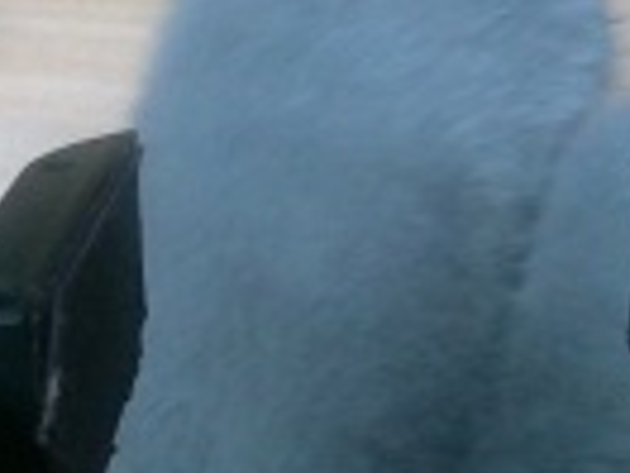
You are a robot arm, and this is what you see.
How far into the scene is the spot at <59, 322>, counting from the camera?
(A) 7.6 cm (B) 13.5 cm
A
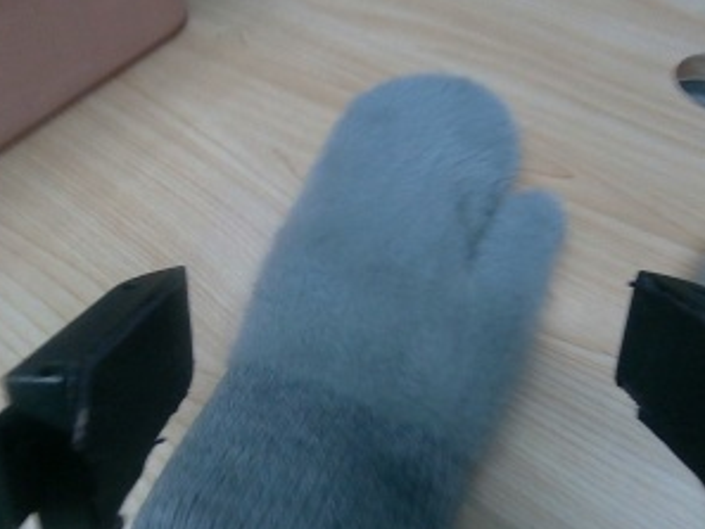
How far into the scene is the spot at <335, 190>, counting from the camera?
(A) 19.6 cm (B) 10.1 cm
A
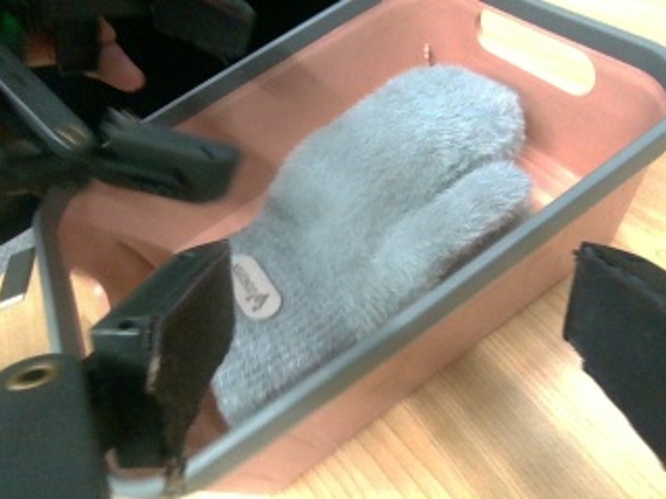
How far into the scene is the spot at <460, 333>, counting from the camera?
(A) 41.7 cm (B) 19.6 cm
B
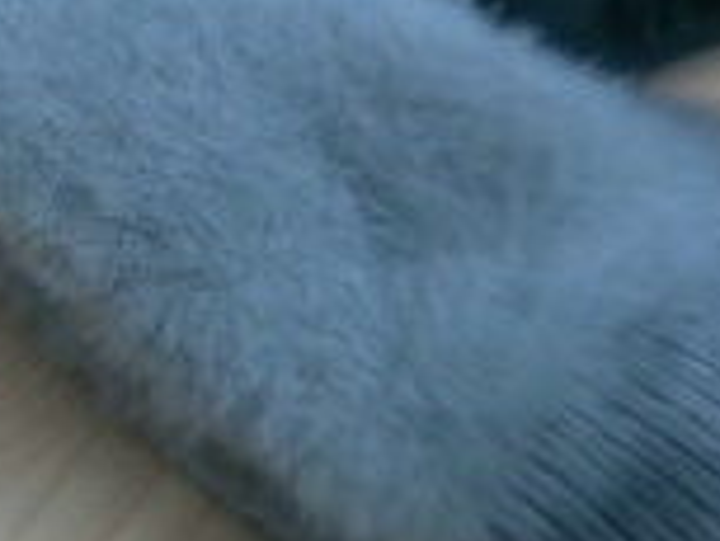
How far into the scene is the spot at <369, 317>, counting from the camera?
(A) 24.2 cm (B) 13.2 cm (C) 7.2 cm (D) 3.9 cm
B
